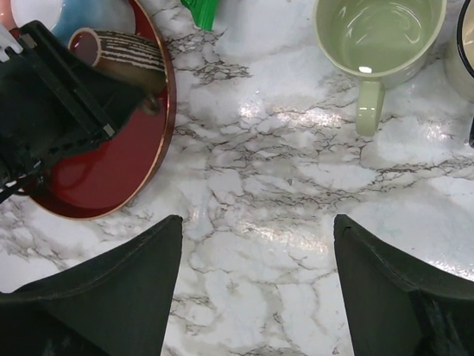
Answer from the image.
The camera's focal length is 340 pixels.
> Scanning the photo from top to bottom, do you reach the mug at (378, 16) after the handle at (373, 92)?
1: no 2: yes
1: no
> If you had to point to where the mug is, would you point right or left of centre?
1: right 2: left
1: right
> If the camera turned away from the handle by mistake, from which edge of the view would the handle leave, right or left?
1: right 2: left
1: right
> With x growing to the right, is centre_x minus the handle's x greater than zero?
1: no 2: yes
1: no
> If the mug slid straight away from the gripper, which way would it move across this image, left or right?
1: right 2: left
1: right
